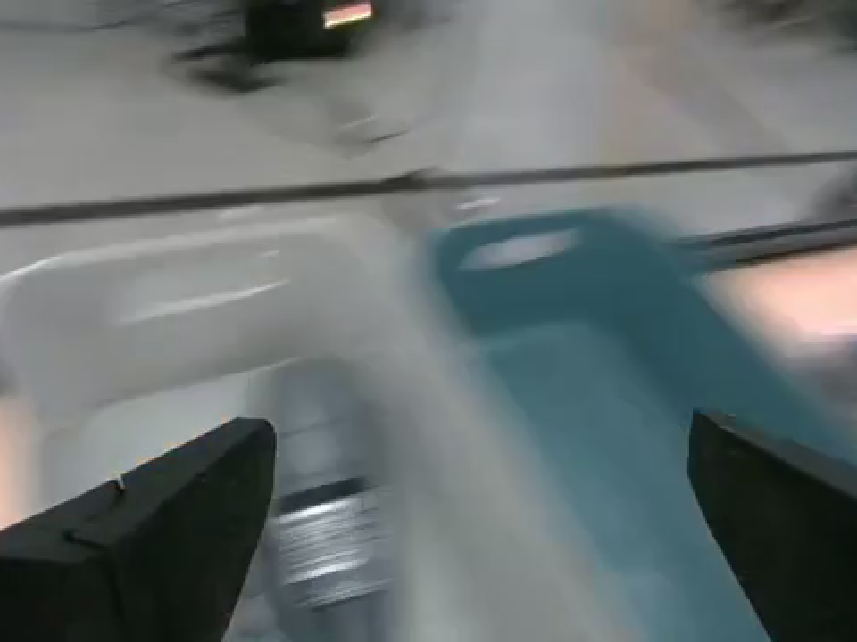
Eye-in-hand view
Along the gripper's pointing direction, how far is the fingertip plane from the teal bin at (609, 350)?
Approximately 20 centimeters.
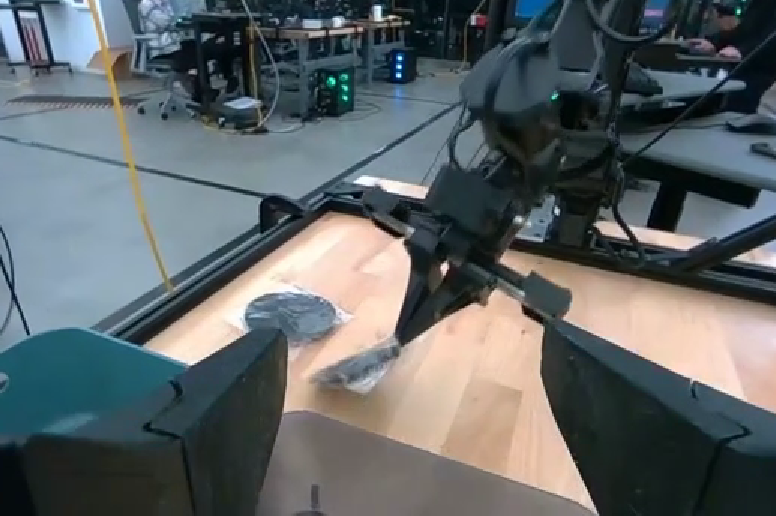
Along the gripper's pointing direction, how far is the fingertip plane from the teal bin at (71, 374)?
Approximately 22 centimeters.
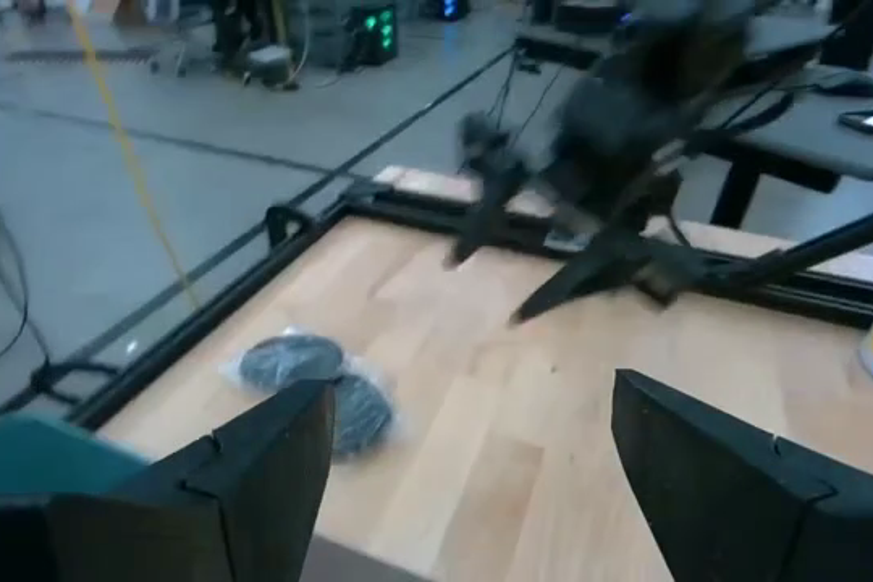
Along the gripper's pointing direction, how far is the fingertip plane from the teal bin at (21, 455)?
Approximately 20 centimeters.
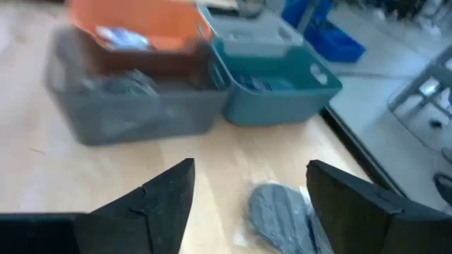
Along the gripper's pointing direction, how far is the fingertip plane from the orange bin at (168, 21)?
Approximately 40 centimeters.
